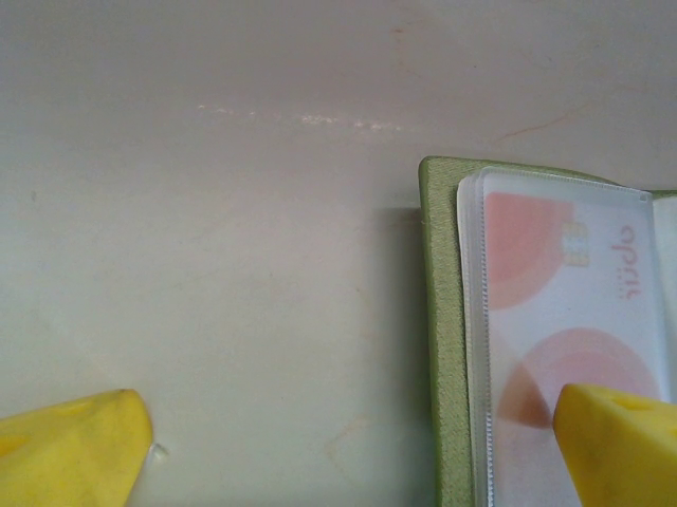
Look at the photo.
Query: Depth reading at point (616, 418)?
Result: It's roughly 7.3 centimeters from the lens.
Query: Who's farther from the camera here, point (464, 333) or point (73, 434)?
Result: point (464, 333)
Query: Please determine whether point (181, 486) is closer to the camera than point (307, 39). Yes or no?
Result: yes
